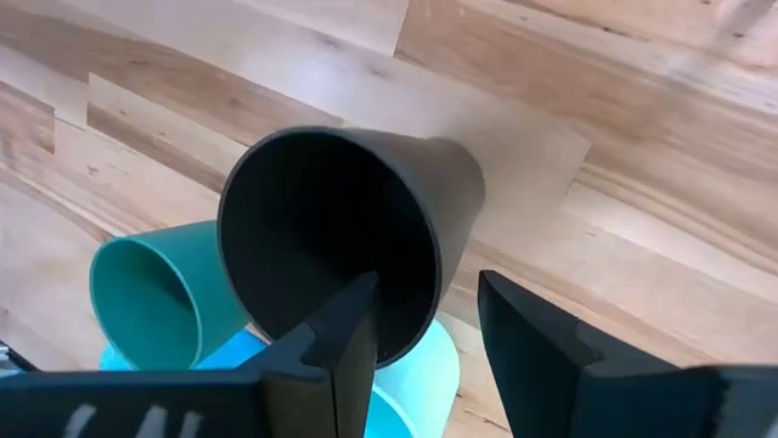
Question: How far is the black cup at (353, 201) displaced sideways from the gripper fingers?
Answer: 3.3 cm to the left.

Question: How far is the teal cup at (168, 310) displaced sideways from the gripper fingers?
Answer: 15.3 cm to the left.

Question: The teal cup at (168, 310): does the gripper go up or down in its camera picture to point straight at it?
Answer: Down.

Question: 20 cm forward along the gripper axis — would that still leave it short of the teal cup at (168, 310)? Answer yes or no.
Answer: No.

Question: Please report the distance between the lens and the black cup at (353, 201).
Answer: 20.3 cm.

